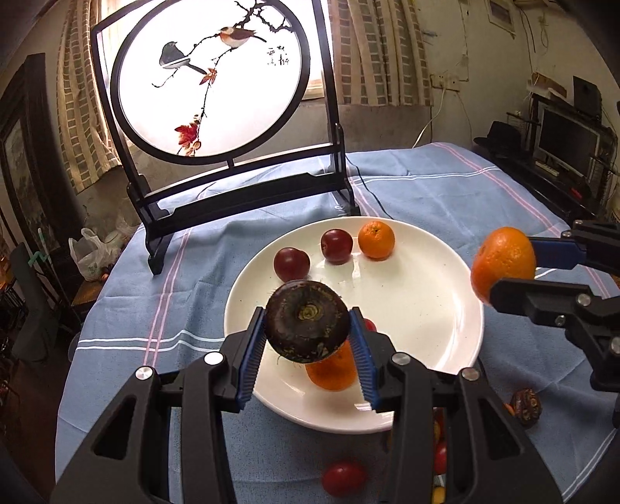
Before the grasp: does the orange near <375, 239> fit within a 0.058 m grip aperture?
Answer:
yes
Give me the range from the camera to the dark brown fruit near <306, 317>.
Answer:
0.108 m
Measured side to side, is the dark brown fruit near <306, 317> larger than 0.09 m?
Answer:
no
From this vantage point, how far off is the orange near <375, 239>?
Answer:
0.266 m
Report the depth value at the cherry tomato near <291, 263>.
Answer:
0.258 m
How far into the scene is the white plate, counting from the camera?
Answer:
0.232 m
